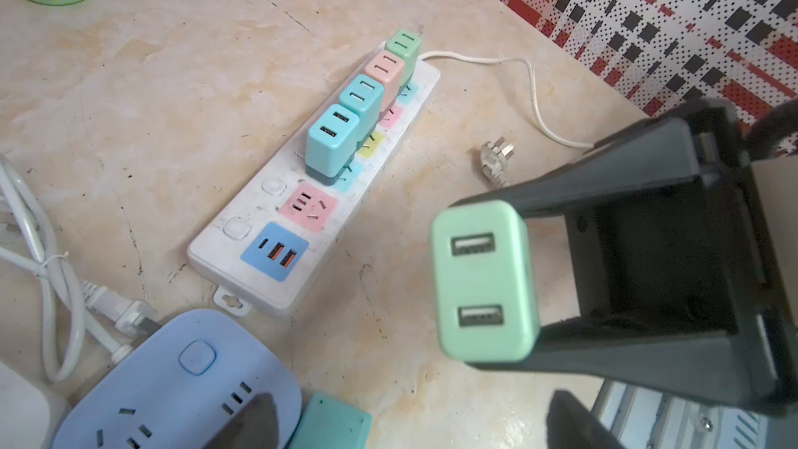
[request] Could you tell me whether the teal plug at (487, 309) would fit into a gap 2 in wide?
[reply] yes
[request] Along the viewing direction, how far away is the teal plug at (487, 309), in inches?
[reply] roughly 3.7 in
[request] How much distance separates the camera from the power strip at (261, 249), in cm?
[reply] roughly 25.1 cm
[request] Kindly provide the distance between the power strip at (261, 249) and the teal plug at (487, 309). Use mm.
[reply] roughly 200 mm
